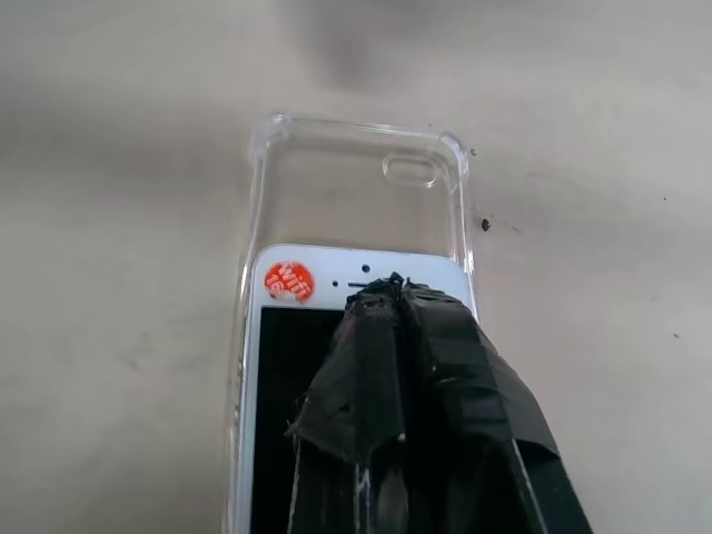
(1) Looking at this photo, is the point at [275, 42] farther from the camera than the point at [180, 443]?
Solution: Yes
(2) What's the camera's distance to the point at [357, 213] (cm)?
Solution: 11.1 cm
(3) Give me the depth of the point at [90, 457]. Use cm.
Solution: 8.3 cm
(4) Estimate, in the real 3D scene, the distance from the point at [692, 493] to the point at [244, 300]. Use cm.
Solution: 11.1 cm
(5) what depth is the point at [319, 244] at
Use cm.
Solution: 10.8 cm
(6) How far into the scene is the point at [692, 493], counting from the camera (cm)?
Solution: 9.9 cm
